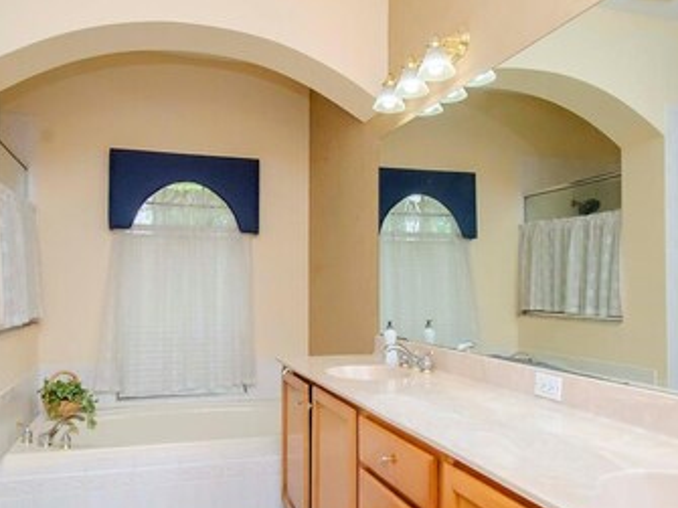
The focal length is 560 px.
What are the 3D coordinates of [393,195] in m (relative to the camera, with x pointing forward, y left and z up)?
(2.81, -0.27, 0.29)

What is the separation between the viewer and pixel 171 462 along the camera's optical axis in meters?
2.70

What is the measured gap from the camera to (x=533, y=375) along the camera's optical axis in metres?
1.82

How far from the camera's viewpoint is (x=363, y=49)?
2967mm

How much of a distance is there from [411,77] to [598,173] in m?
1.05

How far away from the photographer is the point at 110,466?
8.62ft

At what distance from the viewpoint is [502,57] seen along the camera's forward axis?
2.07 m

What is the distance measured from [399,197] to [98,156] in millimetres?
2210

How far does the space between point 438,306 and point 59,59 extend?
2152 mm

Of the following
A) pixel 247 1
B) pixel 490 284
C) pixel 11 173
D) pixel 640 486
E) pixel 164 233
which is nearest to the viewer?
pixel 640 486

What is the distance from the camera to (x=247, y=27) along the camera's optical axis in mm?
2781

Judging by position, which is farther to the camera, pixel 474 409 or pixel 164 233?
pixel 164 233

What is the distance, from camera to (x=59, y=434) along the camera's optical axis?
321 centimetres

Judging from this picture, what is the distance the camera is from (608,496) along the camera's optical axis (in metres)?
0.93

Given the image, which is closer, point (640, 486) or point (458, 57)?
point (640, 486)

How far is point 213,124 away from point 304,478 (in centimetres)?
268

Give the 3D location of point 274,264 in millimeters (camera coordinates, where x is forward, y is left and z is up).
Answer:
(4147, 477, -83)

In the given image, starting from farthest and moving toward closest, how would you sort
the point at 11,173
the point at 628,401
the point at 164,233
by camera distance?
the point at 164,233 → the point at 11,173 → the point at 628,401

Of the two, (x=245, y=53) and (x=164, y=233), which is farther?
(x=164, y=233)

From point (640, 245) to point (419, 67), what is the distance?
1286 mm

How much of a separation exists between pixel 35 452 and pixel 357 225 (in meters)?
1.99

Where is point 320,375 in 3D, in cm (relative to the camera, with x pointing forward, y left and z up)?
(220, 7, -48)

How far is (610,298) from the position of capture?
5.44ft
